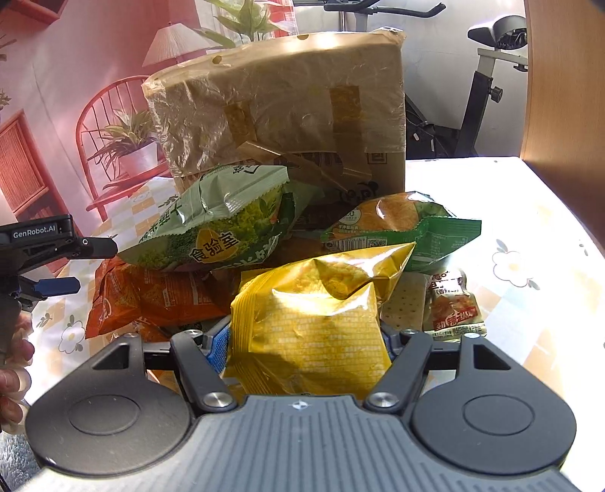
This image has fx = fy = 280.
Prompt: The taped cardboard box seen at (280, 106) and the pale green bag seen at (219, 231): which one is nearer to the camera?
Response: pale green bag

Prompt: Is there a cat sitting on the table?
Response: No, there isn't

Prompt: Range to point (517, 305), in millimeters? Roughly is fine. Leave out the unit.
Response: 205

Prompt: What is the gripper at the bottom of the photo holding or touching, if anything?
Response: A shiny yellow packet

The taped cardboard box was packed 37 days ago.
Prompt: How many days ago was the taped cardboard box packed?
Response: The taped cardboard box was packed 37 days ago.

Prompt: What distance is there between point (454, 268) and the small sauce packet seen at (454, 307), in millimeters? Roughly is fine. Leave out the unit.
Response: 55

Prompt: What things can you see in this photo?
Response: I can see a taped cardboard box, several colorful snack packets, a table with a flowery cover, an exercise bike, a hand with a second tool, and a backdrop of a pink room with a chair, lamp and plants.

